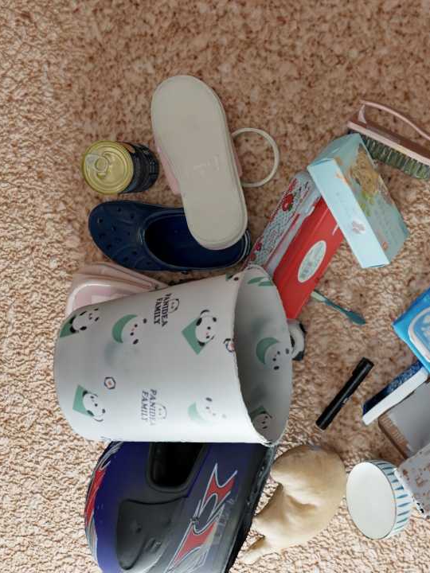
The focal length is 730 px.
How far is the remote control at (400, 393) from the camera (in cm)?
109.2
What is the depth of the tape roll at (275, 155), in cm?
107.2
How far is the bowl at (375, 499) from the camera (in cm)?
110.7
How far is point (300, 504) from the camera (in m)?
1.08
